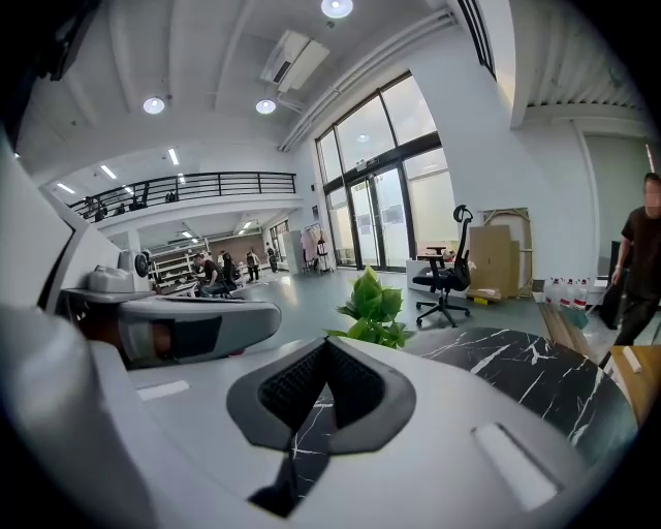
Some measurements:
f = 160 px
3D dist the surface at (263, 320) to the surface at (332, 195)	4.9m
closest to lens, the surface at (307, 174) or the surface at (416, 243)	the surface at (416, 243)
camera-to-surface at (376, 169) distance	3.2m
